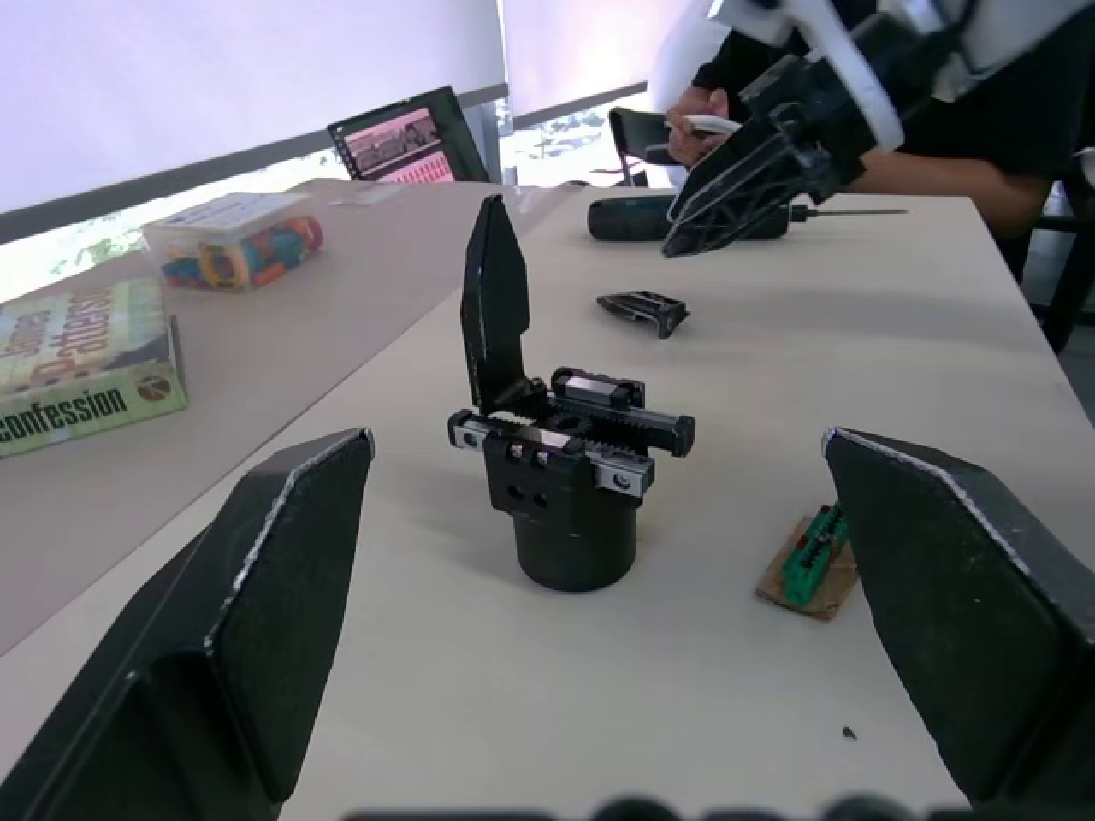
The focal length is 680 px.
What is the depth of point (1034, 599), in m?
0.061
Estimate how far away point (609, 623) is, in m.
0.240
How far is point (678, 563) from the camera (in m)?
0.261
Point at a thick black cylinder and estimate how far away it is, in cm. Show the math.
Location: (572, 563)
Edges: (519, 557), (634, 544)
Span in pixels = sqrt((634 - 519)**2 + (557 - 544)**2) = 116 px
Real span ~ 4.3 cm
Depth = focal length * real span / span in pixels = 680 * 4.3 / 116 = 25.2 cm
